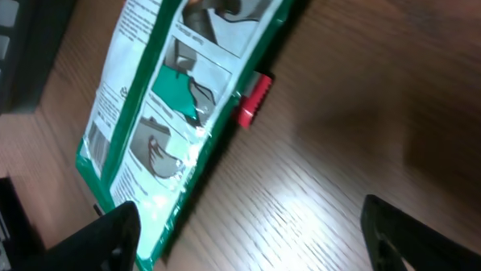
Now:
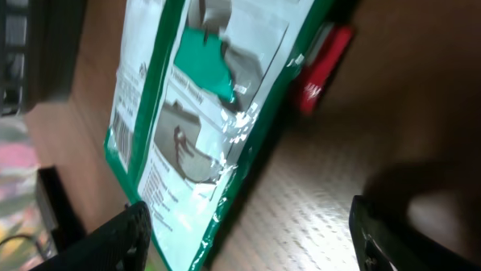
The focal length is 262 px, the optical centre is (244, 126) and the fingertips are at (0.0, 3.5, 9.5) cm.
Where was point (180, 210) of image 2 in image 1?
[148, 200]
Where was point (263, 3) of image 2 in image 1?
[218, 56]
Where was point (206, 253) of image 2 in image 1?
[168, 236]
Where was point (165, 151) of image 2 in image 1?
[139, 155]
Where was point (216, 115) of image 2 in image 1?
[182, 128]
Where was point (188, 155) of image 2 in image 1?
[159, 157]
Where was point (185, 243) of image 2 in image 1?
[151, 227]
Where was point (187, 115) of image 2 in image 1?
[159, 127]
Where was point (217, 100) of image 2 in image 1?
[183, 117]
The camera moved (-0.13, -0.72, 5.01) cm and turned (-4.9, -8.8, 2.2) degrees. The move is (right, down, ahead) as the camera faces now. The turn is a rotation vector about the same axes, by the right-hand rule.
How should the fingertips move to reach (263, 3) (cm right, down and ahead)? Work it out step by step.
Same point in image 1: (218, 56)
Lens distortion: small
Without the rotation = (218, 56) rotated by (4.9, 8.8, -2.2) degrees = (255, 32)
Disparity in y = 32 - 3 = 29 px
Pixels from centre = 32 - 126 = -94 px
Depth = (focal length * move down - pixels from centre * move ahead) / disparity = (262 * (-0.72) - (-94) * 5.01) / 29 = (-188.64 - (-470.94)) / 29 = 282.3 / 29 = 9.7 cm
Right of the camera = (x - centre x) * depth / focal length = (263 - 244) * 9.7 / 262 = 0.7 cm
Down from the camera = (y - centre y) * depth / focal length = (3 - 126) * 9.7 / 262 = -4.6 cm
Offset = (right, down, depth) - fingertips = (0.7, -4.6, 9.7) - (0.0, 3.5, 9.5) = (0.7, -8.1, 0.2) cm
Would the fingertips close on that exact spot? no
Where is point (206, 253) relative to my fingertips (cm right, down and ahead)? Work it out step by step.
Same point in image 1: (168, 236)
Lens distortion: small
Without the rotation = (168, 236) rotated by (4.9, 8.8, -2.2) degrees = (215, 210)
Disparity in y = 210 - 253 = -43 px
Pixels from centre = 210 - 126 = 84 px
Depth = (focal length * move down - pixels from centre * move ahead) / disparity = (262 * (-0.72) - 84 * 5.01) / (-43) = (-188.64 - 420.84) / (-43) = -609.48 / (-43) = 14.2 cm
Right of the camera = (x - centre x) * depth / focal length = (206 - 244) * 14.2 / 262 = -2.1 cm
Down from the camera = (y - centre y) * depth / focal length = (253 - 126) * 14.2 / 262 = 6.9 cm
Offset = (right, down, depth) - fingertips = (-2.1, 6.9, 14.2) - (0.0, 3.5, 9.5) = (-2.1, 3.4, 4.7) cm
Would the fingertips close on that exact spot? no
